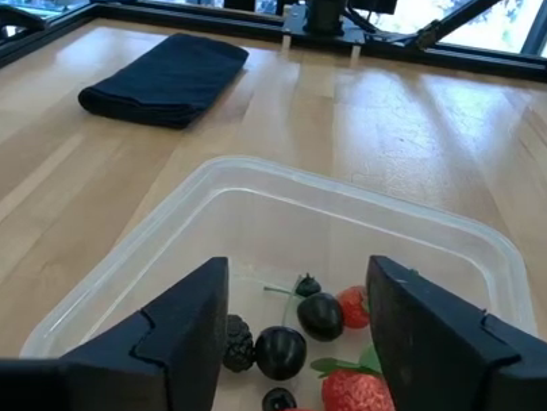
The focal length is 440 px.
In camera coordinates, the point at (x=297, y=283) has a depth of 0.274 metres.
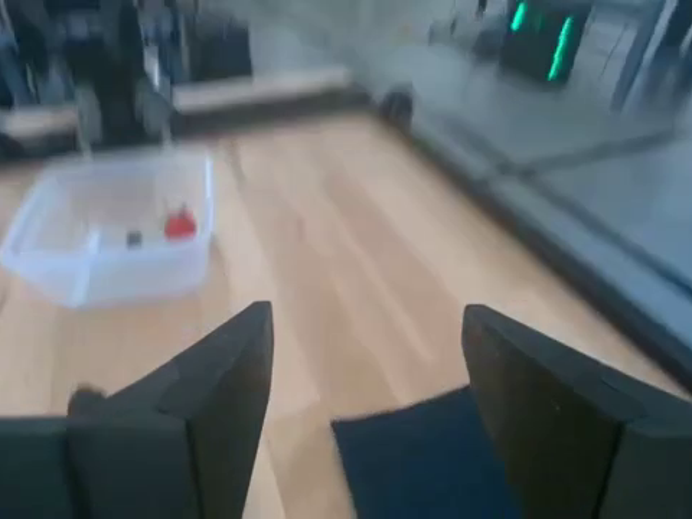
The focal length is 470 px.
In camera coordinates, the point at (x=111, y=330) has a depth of 0.360 metres.
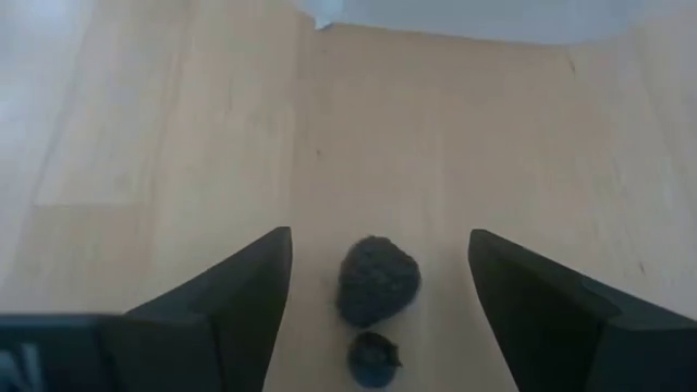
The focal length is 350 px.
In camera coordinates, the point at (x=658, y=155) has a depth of 0.132 metres.
